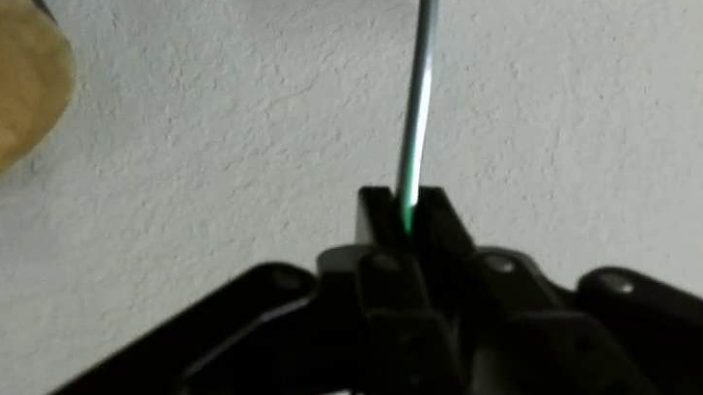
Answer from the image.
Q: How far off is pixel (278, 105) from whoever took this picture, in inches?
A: 15.7 in
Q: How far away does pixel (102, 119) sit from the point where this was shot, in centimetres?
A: 37.2 cm
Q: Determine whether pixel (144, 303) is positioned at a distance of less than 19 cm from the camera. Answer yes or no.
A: no
